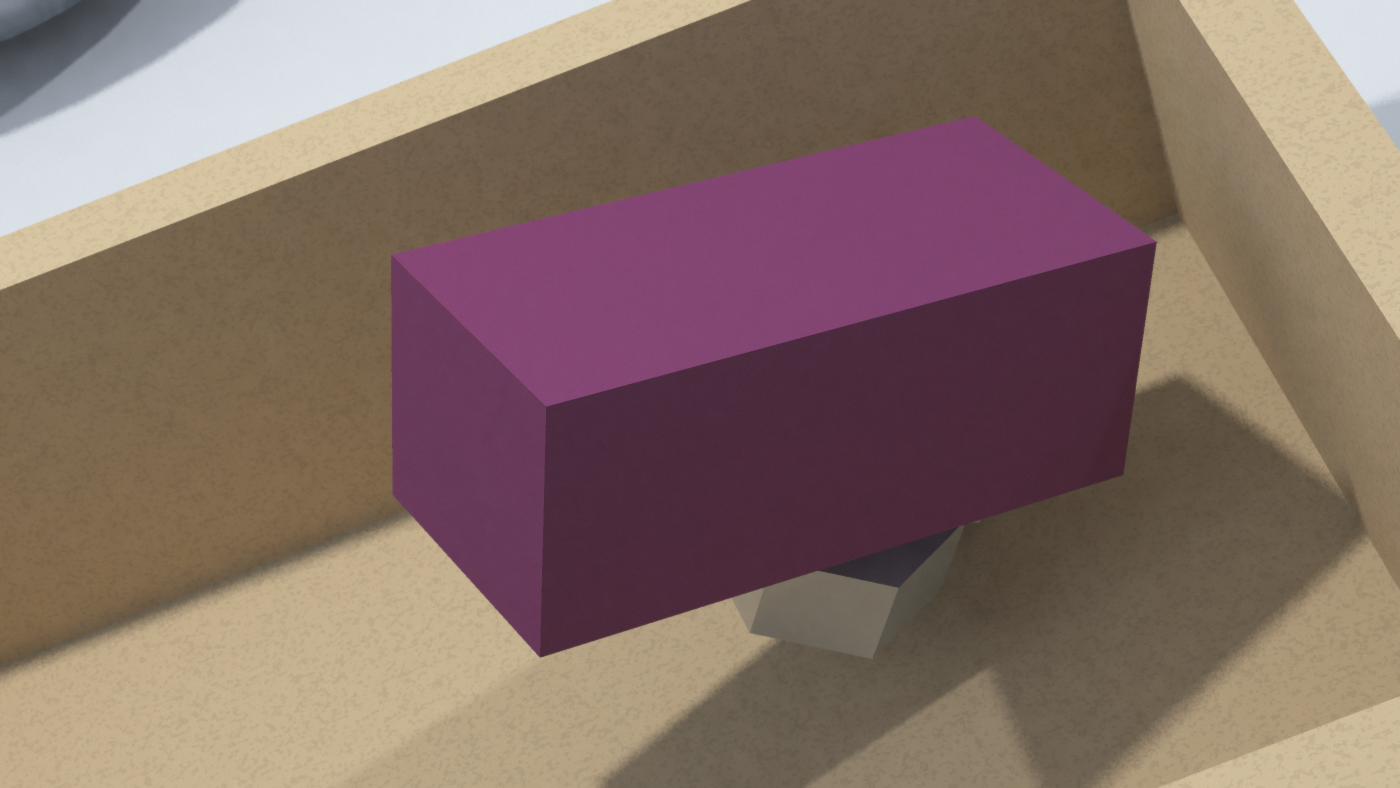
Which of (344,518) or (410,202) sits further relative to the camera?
(344,518)

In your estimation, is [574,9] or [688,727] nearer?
[688,727]

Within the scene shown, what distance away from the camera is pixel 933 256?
414 millimetres

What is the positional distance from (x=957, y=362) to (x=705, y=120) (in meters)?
0.085

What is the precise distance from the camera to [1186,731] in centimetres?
43.4

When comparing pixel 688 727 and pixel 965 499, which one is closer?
pixel 965 499

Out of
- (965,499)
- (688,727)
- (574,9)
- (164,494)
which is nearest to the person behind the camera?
(965,499)

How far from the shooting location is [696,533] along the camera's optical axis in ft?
1.315

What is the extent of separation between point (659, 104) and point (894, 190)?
0.059 metres

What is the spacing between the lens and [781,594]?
1.435ft

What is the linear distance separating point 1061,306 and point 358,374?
132 millimetres

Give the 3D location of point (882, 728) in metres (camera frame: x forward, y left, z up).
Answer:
(0.450, -0.027, -0.050)

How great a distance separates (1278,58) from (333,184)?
147 mm

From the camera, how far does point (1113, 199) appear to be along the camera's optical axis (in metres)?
0.508

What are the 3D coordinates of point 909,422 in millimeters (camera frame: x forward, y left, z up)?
(412, -29, -4)

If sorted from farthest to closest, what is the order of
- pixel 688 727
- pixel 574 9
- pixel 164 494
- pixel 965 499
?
pixel 574 9, pixel 164 494, pixel 688 727, pixel 965 499

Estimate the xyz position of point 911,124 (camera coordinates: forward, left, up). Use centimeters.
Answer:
(48.9, -3.4, 4.4)

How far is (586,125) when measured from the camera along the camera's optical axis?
1.558ft

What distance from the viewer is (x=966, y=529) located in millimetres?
475

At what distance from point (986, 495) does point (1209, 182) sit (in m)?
0.074

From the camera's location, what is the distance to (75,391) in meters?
0.485

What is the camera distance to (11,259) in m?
0.475

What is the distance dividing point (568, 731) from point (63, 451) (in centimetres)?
9.7
